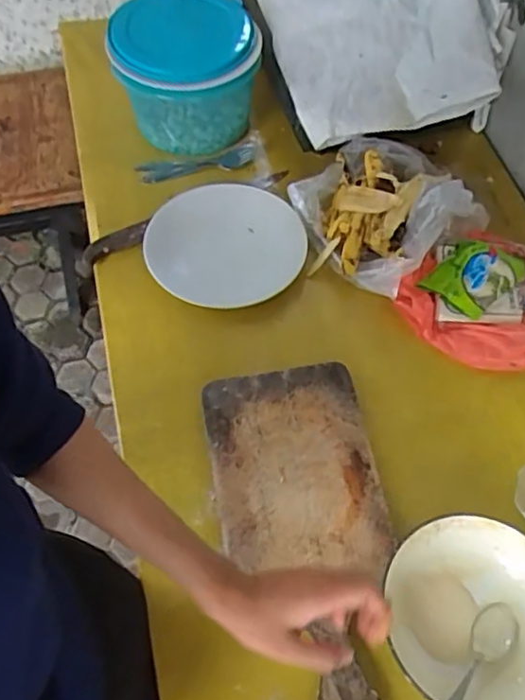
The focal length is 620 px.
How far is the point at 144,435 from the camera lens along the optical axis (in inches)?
26.45

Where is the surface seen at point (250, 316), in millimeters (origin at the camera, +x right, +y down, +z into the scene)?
(-15, -40, 752)

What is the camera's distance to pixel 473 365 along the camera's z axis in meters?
0.714

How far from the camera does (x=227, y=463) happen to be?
0.640m

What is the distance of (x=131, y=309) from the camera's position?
752mm

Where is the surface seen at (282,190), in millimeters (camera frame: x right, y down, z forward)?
(28, -220, 869)

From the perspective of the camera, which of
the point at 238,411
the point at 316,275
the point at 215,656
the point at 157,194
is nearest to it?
the point at 215,656

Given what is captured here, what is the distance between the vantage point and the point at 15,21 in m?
1.387

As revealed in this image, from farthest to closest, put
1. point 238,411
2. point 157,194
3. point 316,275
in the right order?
point 157,194 → point 316,275 → point 238,411

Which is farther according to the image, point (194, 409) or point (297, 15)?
point (297, 15)

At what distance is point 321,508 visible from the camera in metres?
0.620

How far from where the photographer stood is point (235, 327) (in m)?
0.739

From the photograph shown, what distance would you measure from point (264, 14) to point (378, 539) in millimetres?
735

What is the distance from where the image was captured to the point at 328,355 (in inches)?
28.43

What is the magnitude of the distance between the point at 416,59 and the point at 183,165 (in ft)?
1.127

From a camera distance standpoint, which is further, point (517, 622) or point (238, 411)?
point (238, 411)

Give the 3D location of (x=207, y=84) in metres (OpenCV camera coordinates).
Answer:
(-0.068, -0.331, 0.793)

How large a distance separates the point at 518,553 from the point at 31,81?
51.43 inches

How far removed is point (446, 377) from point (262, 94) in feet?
1.796

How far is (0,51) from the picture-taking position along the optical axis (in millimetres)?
1443

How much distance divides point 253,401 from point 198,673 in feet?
0.891

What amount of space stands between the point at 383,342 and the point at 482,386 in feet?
0.402
